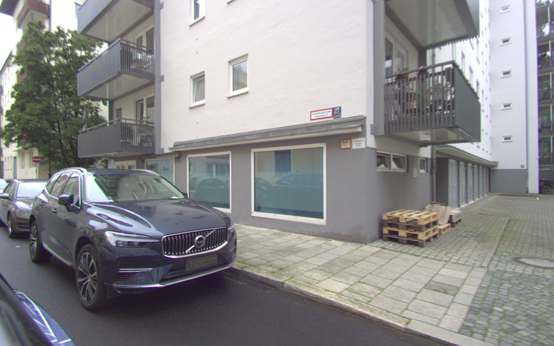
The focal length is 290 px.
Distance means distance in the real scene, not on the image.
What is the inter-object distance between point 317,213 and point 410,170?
310 cm

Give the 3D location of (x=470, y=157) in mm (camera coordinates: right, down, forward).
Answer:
(9471, -743, 14352)

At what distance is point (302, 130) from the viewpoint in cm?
678

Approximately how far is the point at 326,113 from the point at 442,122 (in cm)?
224

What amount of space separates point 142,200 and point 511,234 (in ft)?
28.2

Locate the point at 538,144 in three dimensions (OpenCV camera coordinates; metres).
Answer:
(21.43, -2.27, 24.14)

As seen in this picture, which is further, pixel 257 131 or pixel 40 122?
pixel 40 122

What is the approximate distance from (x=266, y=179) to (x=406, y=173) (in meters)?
3.69

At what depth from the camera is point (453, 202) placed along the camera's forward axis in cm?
1293

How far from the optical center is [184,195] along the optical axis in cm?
513

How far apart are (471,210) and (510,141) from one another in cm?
1684

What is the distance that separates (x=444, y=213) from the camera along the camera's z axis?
26.9 ft

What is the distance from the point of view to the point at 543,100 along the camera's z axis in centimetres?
2606

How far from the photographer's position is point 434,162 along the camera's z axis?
9.60 m

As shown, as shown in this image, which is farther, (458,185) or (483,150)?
(483,150)

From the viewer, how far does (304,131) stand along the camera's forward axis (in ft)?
22.3

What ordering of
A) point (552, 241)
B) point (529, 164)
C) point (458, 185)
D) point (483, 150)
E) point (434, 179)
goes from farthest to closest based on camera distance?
point (529, 164), point (483, 150), point (458, 185), point (434, 179), point (552, 241)

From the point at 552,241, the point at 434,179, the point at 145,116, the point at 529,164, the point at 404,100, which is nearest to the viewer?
the point at 404,100

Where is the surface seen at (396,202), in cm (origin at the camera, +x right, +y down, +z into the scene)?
(291, 69, 711)

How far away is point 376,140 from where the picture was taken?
20.2 ft

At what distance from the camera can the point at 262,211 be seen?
786cm

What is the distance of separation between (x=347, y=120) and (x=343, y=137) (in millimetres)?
353

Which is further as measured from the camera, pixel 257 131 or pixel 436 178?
pixel 436 178
